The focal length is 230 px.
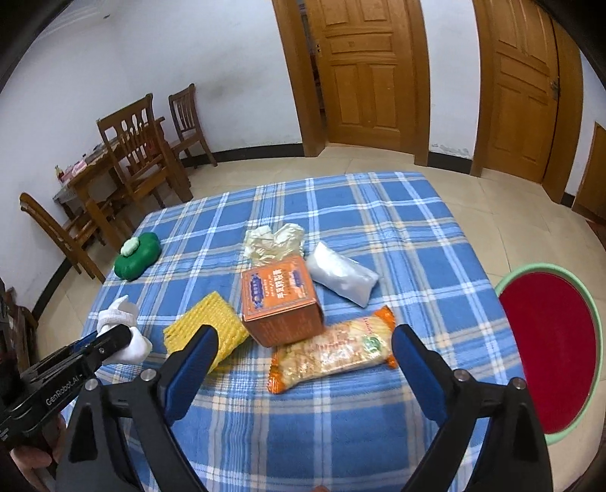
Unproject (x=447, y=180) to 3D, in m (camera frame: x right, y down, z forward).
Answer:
(0.972, -0.558, 1.286)

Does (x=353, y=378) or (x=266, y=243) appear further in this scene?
(x=266, y=243)

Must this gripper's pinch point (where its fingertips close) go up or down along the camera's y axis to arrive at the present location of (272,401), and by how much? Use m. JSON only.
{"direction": "down", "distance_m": 0.073}

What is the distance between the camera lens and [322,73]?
1.453m

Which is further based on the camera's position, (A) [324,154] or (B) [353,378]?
(A) [324,154]

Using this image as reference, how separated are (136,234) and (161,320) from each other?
26.8 centimetres

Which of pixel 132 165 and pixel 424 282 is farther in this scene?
pixel 132 165

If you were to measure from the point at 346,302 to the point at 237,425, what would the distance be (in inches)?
5.71

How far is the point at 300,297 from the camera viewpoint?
0.474 feet

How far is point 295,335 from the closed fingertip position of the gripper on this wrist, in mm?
38

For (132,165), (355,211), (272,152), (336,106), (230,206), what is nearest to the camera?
(355,211)

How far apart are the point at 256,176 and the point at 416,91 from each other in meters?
1.415

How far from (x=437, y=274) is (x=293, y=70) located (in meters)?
1.760

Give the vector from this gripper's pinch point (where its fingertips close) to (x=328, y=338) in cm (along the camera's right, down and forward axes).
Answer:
(1.8, 2.0, 3.8)

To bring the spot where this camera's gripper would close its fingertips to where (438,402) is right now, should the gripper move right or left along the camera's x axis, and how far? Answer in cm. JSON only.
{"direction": "right", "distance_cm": 4.6}

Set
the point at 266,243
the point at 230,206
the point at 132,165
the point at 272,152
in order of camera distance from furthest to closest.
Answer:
the point at 272,152 > the point at 132,165 > the point at 230,206 > the point at 266,243

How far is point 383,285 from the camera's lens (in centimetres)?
21.3

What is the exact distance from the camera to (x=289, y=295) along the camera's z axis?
0.147m

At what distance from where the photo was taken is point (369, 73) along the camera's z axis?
4.211 feet

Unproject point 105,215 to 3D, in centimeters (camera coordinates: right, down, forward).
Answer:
(-130.3, -31.6, 109.3)

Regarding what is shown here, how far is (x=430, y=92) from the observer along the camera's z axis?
3.383 feet

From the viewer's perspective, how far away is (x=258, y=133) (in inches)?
70.29

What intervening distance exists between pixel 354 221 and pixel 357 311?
0.415 feet

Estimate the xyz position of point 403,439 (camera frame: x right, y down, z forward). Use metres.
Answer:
(0.071, 0.126, 0.119)

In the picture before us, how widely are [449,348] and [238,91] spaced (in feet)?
6.894

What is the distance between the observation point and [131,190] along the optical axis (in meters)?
1.052

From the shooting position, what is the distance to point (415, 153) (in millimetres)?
1413
